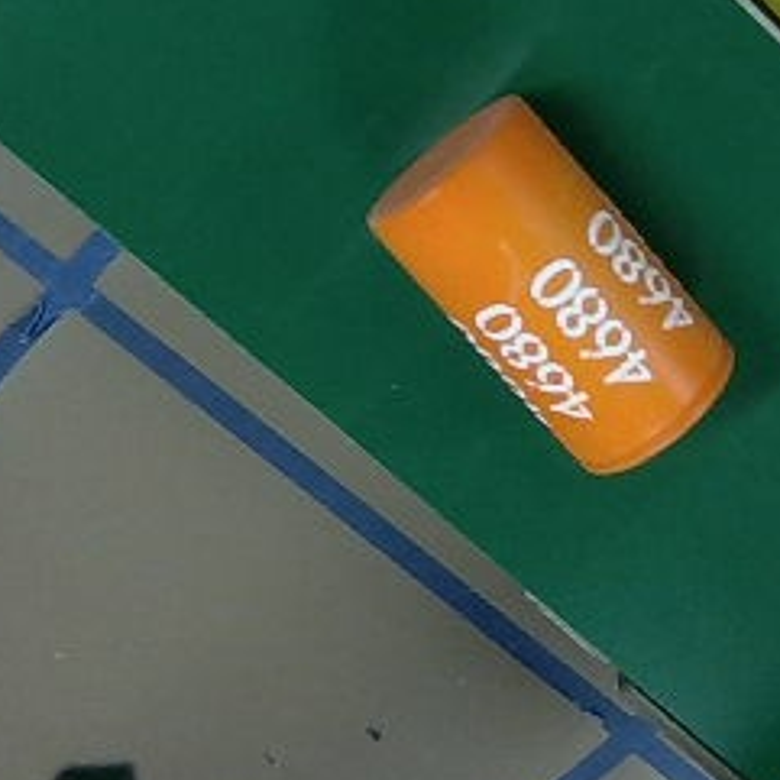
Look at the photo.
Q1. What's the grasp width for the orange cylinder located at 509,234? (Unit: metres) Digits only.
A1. 0.044

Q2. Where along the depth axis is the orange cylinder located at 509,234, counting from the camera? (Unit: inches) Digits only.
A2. 13.0

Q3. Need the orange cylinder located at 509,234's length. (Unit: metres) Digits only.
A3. 0.086

